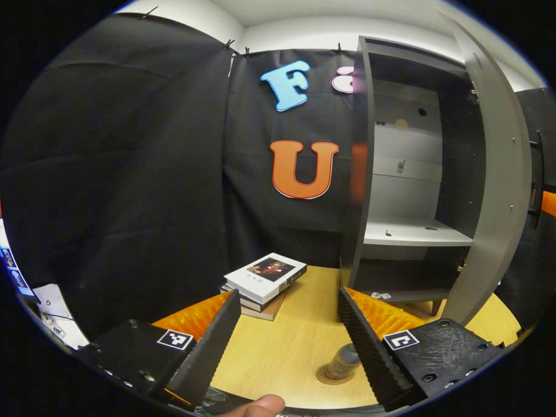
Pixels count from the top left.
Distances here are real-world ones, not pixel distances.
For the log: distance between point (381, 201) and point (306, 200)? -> 0.340 m.
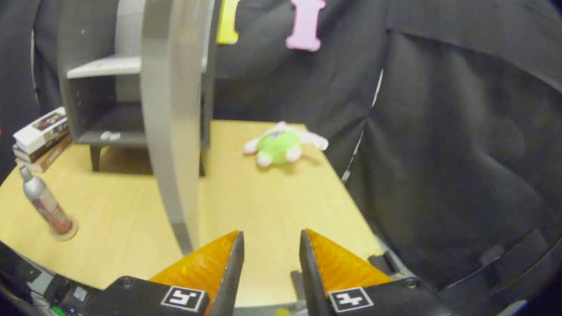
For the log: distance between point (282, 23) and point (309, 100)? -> 0.415 m.
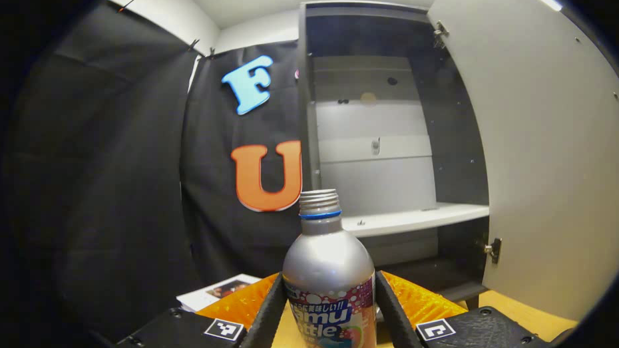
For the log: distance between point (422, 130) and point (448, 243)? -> 0.396 m.
